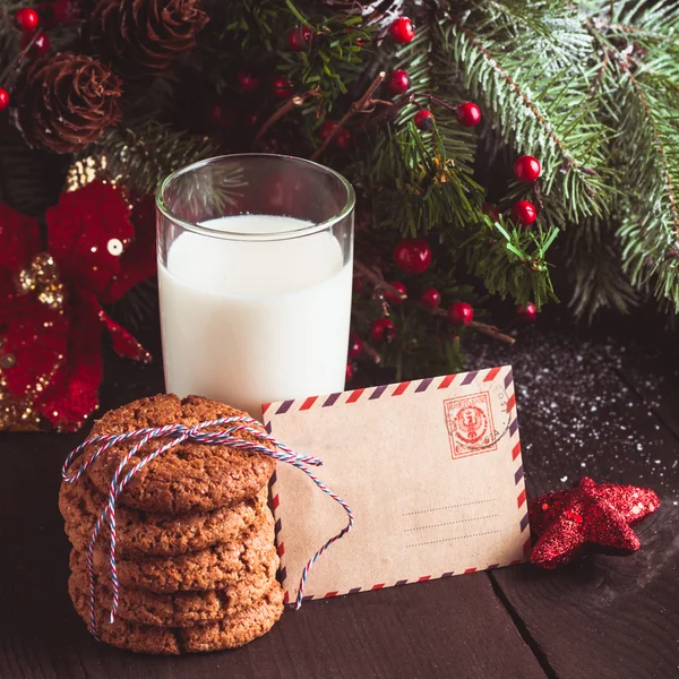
### Tell me how far into the scene the twine bow sits, measured from the camera.
The camera is separated from the twine bow by 48.0 centimeters.

### Not the pixel distance, the real one: how far is the pine cone located at (x=66, y=102) from the twine bow located at (x=179, y=439)?
The segment joining the pine cone located at (x=66, y=102) and the twine bow located at (x=179, y=439) has a length of 15.0 centimeters.

### dist the glass of milk located at (x=254, y=278) to the kraft paper envelope located at (x=401, y=483)?
Taking depth into account, the glass of milk located at (x=254, y=278) and the kraft paper envelope located at (x=401, y=483) are 9.0 centimeters apart.

### The glittery star located at (x=587, y=520) is how far from pixel (x=643, y=149)?
The distance from pixel (x=643, y=149) to the glittery star located at (x=587, y=520) is 15.9 centimeters.

### Along the viewing direction, how far away is the cookie located at (x=187, y=635)?
From where the picture was taken, the cookie located at (x=187, y=635) is about 48.4 centimeters away.

